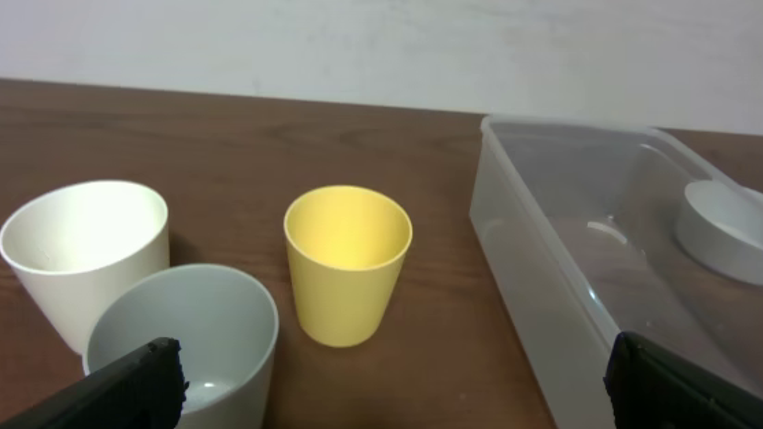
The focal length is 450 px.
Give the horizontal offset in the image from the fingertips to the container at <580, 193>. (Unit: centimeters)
18.6 cm right

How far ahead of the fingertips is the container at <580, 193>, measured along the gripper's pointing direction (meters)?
about 0.317 m

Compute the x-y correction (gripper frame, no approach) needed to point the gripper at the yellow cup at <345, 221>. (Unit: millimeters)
27 mm left, 72 mm down

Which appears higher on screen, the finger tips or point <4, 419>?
the finger tips

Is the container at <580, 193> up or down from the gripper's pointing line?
down

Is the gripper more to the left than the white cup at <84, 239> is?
nope

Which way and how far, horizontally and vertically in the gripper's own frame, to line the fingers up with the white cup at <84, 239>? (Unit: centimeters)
18.2 cm left, 6.5 cm down

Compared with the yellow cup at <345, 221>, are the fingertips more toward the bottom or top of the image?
bottom

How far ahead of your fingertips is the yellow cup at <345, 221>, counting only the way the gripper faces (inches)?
about 7.6 in

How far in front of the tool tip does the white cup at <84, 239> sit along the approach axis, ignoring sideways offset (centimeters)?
about 15.8 cm

